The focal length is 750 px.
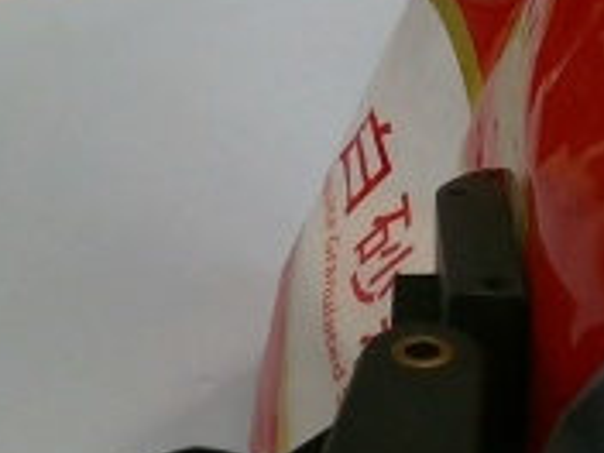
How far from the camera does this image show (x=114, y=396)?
244 mm

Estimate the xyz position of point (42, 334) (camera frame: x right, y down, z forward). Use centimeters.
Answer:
(-7.9, 3.4, 24.7)

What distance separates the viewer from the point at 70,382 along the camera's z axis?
0.243 m

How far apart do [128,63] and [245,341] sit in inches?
4.64

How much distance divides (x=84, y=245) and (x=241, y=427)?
0.080 meters

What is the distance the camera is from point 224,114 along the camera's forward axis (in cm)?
29.9

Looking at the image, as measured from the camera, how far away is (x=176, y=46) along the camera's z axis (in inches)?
12.12

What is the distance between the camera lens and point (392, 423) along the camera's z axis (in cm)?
6.5

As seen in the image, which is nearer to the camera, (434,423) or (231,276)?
(434,423)

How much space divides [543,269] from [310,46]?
25.9 cm

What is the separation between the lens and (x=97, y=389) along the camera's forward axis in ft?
0.800

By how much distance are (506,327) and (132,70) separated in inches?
9.59

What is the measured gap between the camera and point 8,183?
0.267 metres

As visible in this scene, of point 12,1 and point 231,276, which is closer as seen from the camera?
point 231,276

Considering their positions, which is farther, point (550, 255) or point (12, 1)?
point (12, 1)

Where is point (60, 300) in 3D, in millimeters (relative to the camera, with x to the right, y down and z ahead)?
(-75, 24, 253)

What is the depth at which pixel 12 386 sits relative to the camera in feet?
0.784
